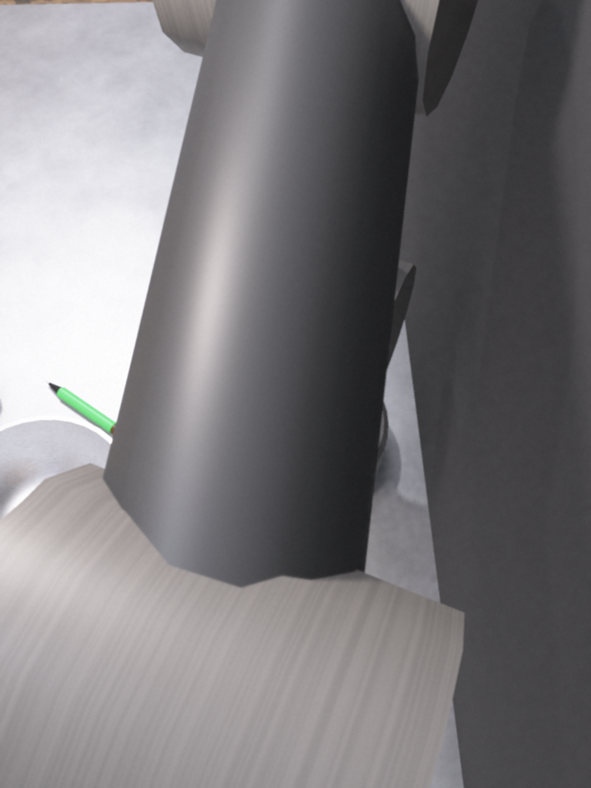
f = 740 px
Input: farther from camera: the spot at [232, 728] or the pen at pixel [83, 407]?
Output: the pen at pixel [83, 407]
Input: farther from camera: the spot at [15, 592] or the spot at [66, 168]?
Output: the spot at [66, 168]
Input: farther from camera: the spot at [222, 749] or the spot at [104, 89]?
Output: the spot at [104, 89]
